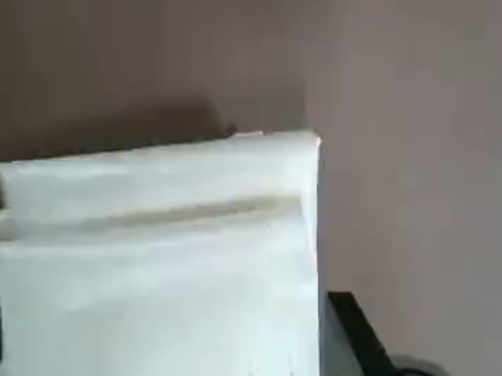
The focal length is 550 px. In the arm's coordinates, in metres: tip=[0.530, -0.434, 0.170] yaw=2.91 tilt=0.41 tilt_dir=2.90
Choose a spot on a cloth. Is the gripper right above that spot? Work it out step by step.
Cloth: at (152, 262)
Going straight down, the gripper lands at: (77, 191)
Gap right in the picture: about 0.032 m
Gap up in the picture: about -0.037 m
Picture right, in the arm's axes = (cos(yaw), sin(yaw)) = (cos(2.91), sin(2.91)) = (-0.973, 0.230)
Picture up, in the arm's axes = (-sin(yaw), cos(yaw)) = (-0.230, -0.973)
Move = gap right * picture right + gap up * picture up = 0.032 * (-0.973, 0.230) + (-0.037) * (-0.230, -0.973) = (-0.023, 0.043) m
Goal = tip + move = (0.530, -0.434) + (-0.023, 0.043) = (0.507, -0.391) m
Length of the move = sqrt((-0.023)^2 + 0.043^2) = 0.049 m
Lined up (within 0.02 m)? 0.049 >= 0.02, so no
